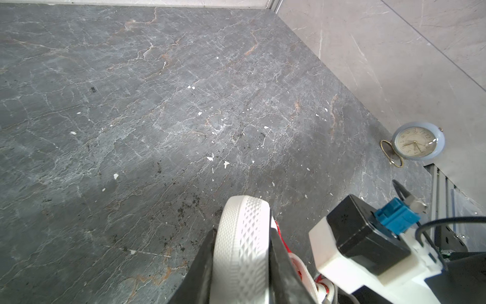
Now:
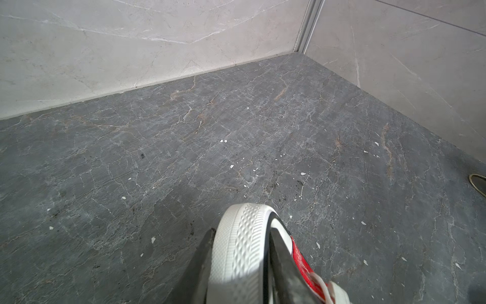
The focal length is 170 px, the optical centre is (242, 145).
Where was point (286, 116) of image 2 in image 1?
[255, 73]
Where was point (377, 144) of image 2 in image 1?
[326, 110]
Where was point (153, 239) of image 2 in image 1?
[116, 175]
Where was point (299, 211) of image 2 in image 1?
[260, 158]
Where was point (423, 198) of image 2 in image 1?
[350, 154]
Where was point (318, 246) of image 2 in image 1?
[273, 184]
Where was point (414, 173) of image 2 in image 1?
[348, 136]
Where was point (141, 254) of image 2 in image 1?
[103, 189]
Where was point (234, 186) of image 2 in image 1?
[202, 132]
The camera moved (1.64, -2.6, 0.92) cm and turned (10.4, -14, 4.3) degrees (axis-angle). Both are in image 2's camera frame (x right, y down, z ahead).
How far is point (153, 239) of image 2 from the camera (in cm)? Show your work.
Match in image 1: (116, 175)
Lens distortion: small, but non-square pixels can throw off triangulation
Estimated depth ≈ 20.0 cm
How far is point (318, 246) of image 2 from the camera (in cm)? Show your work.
Match in image 1: (273, 184)
Lens distortion: small, but non-square pixels can throw off triangulation
Estimated depth ≈ 22.0 cm
